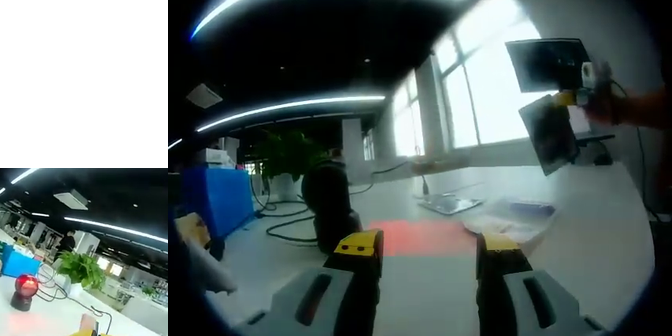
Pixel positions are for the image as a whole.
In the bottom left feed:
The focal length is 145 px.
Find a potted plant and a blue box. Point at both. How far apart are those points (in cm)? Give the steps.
Potted plant: at (78, 269), depth ≈ 93.6 cm
Blue box: at (17, 262), depth ≈ 69.9 cm
Difference across the image ≈ 31.7 cm
Depth difference = 93.6 - 69.9 = 23.7 cm
Distance = √(difference across the image² + depth difference²) = √(31.7² + 23.7²) = 39.6 cm
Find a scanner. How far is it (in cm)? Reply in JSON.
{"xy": [24, 289], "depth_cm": 45.1}
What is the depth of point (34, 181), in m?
3.753
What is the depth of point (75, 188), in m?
3.455
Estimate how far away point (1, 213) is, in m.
4.962
